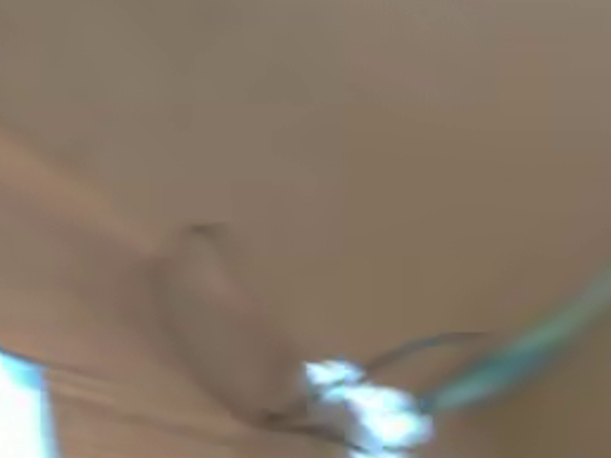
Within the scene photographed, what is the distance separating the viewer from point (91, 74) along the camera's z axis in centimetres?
62.7

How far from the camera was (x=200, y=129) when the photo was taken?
703 mm

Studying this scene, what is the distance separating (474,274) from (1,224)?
64.8 centimetres

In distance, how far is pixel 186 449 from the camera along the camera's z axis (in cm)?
48.8

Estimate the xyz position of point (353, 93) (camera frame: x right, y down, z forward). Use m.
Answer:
(0.041, -0.127, 0.741)

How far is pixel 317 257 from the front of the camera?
868 millimetres

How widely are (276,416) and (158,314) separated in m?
0.135

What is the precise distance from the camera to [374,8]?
69.1 cm

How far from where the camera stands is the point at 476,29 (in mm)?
748

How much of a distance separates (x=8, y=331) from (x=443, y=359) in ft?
2.525

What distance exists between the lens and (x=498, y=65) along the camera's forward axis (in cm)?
78.6

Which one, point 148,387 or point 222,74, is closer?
point 148,387

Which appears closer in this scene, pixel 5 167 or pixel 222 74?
pixel 5 167

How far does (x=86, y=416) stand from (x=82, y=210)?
22.5 centimetres

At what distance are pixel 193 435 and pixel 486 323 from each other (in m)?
0.642

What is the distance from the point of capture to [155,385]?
508 mm

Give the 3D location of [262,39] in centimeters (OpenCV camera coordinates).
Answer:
(-3.9, -16.4, 66.7)

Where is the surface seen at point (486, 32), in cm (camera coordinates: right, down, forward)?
(16.5, -18.5, 75.3)

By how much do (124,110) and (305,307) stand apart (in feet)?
1.163

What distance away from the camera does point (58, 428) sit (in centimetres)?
39.3

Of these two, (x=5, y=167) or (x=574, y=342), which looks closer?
(x=5, y=167)

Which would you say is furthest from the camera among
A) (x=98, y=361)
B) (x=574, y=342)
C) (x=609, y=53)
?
(x=574, y=342)

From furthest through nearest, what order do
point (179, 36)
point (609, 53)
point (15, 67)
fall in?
point (609, 53) → point (179, 36) → point (15, 67)
